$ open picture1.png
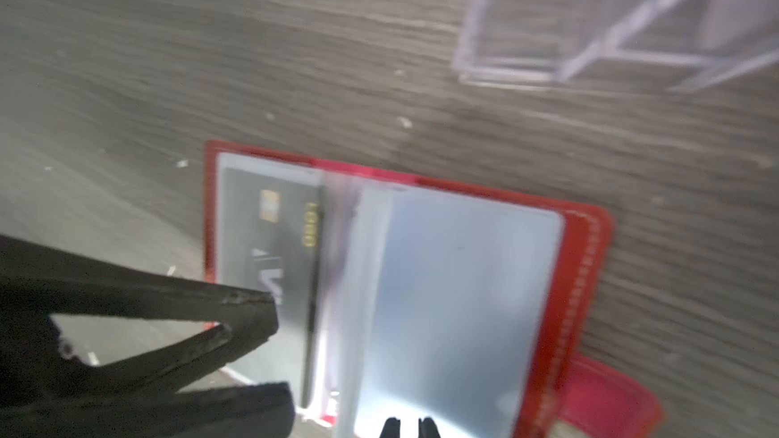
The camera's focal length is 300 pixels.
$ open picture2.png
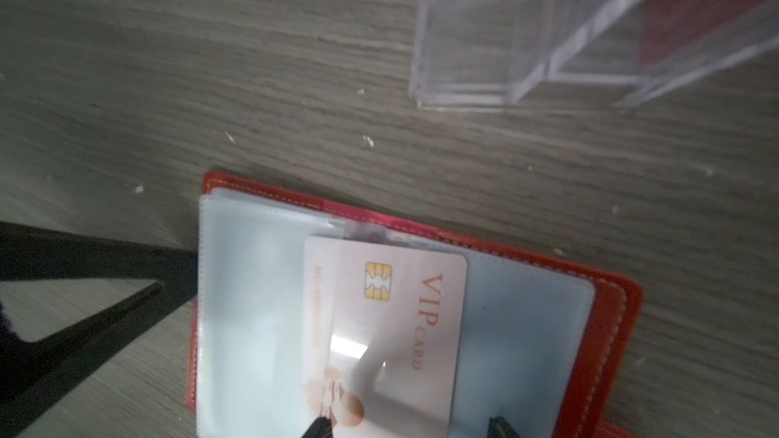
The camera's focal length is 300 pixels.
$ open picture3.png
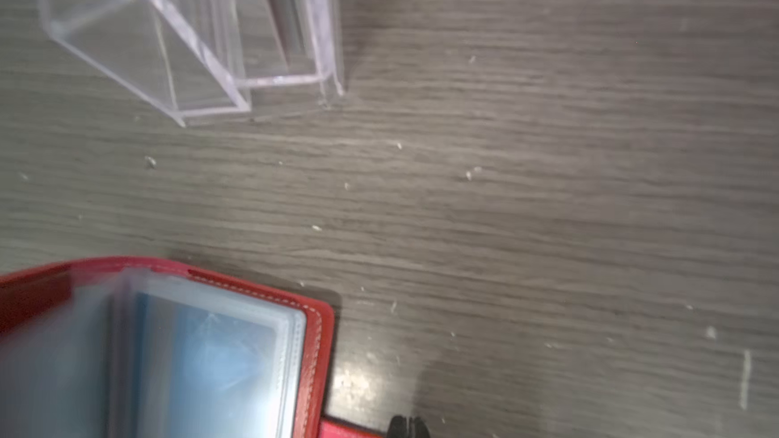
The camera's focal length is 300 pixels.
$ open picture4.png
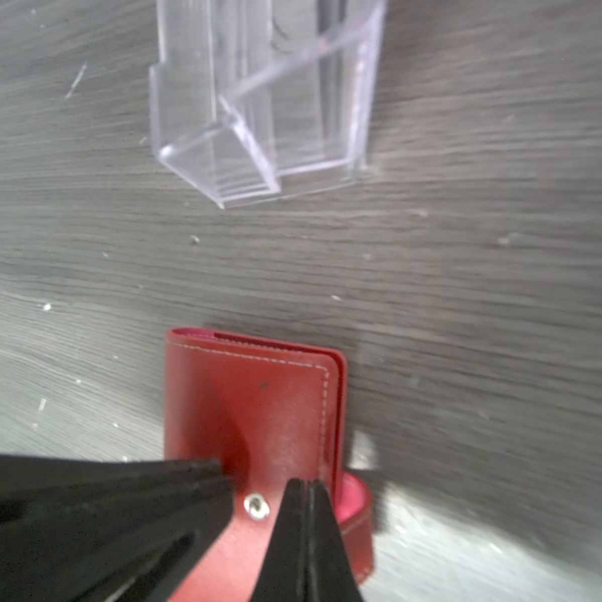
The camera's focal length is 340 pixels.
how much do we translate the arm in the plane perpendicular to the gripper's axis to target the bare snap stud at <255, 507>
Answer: 17 mm to the left; 20 mm down
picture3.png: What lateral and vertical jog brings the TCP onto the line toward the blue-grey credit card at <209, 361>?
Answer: 70 mm to the left; 11 mm up
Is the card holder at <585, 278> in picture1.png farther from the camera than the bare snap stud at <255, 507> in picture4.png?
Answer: No
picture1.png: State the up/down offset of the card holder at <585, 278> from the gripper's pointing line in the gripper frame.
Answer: 44 mm up
